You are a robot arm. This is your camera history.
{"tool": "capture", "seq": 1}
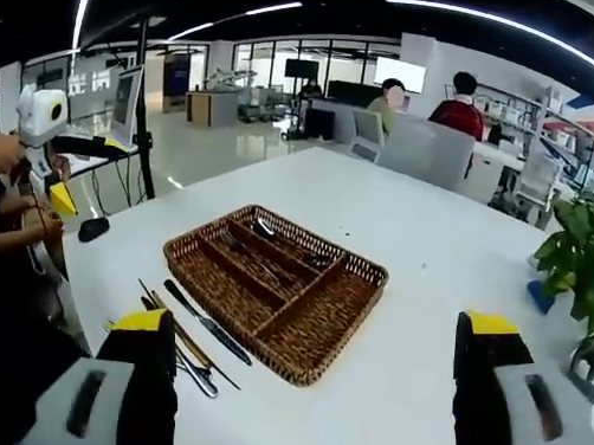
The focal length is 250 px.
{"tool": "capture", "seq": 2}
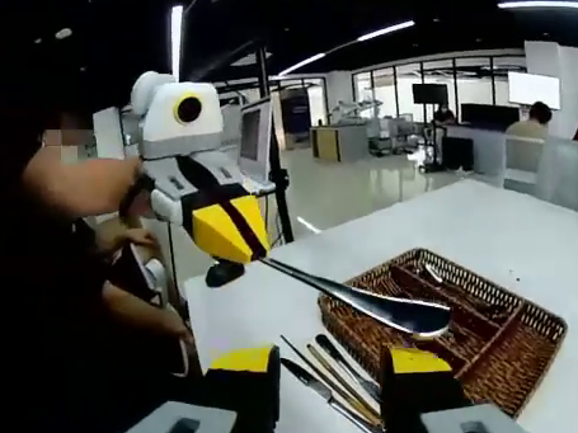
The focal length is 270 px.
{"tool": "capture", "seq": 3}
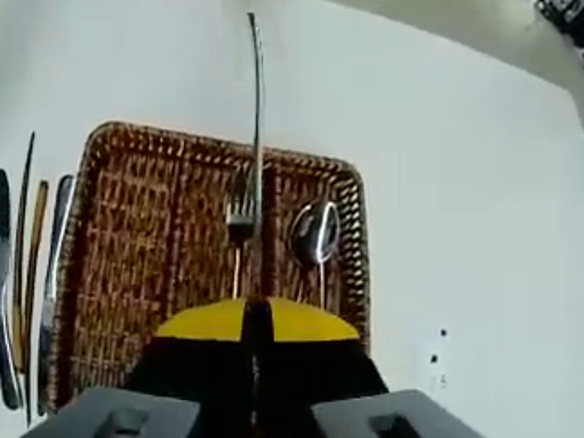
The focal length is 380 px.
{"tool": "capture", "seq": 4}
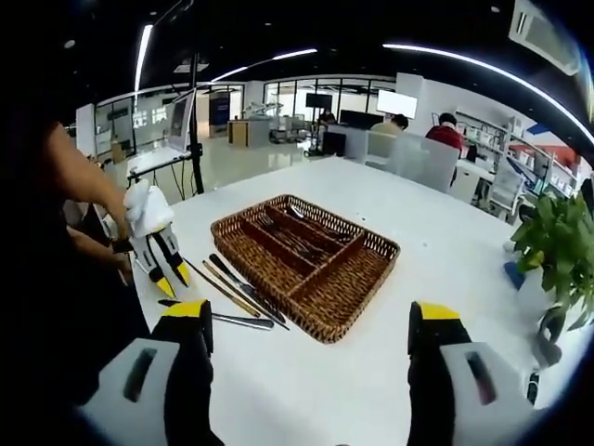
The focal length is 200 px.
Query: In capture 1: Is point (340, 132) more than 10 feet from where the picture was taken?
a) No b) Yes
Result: b) Yes
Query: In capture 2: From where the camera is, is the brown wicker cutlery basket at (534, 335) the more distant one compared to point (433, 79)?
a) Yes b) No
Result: b) No
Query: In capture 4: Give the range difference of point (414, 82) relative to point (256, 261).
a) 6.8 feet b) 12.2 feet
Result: b) 12.2 feet
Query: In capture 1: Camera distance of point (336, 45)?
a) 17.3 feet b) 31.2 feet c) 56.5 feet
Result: a) 17.3 feet
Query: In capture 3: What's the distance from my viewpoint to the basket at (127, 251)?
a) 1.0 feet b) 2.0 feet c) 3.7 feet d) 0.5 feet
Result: a) 1.0 feet
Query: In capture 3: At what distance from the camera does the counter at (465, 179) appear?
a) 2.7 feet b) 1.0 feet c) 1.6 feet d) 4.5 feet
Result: c) 1.6 feet
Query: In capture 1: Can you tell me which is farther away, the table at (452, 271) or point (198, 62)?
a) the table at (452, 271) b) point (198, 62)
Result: b) point (198, 62)
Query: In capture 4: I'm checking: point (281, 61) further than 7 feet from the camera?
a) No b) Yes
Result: b) Yes
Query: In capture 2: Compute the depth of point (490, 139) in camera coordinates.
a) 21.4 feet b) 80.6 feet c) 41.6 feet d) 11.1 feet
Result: d) 11.1 feet
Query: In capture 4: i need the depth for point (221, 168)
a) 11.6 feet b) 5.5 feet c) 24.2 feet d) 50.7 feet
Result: a) 11.6 feet
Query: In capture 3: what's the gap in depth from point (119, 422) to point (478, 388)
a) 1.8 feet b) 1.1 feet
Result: b) 1.1 feet
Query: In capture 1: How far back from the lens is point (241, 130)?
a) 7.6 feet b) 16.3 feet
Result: b) 16.3 feet
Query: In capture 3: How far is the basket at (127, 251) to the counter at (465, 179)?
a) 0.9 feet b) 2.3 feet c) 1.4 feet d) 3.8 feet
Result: c) 1.4 feet
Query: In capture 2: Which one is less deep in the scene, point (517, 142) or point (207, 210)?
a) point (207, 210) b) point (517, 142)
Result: a) point (207, 210)
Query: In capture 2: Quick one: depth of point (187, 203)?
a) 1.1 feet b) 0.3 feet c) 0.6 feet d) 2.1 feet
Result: c) 0.6 feet
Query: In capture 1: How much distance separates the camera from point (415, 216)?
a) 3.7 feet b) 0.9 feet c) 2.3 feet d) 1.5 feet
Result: c) 2.3 feet
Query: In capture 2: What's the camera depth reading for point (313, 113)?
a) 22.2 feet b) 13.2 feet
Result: a) 22.2 feet
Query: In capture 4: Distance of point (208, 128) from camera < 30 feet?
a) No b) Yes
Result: b) Yes
